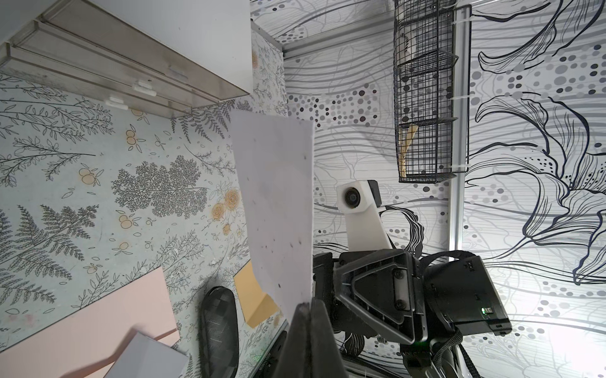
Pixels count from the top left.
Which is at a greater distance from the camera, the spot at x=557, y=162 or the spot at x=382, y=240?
The spot at x=557, y=162

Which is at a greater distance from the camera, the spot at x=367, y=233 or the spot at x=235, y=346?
The spot at x=235, y=346

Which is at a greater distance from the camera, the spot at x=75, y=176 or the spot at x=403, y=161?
The spot at x=403, y=161

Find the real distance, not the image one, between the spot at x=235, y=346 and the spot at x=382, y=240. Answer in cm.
32.9 cm

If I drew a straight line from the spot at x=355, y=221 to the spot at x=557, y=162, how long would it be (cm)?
58.3 cm

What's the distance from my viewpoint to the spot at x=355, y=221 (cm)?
23.3 cm

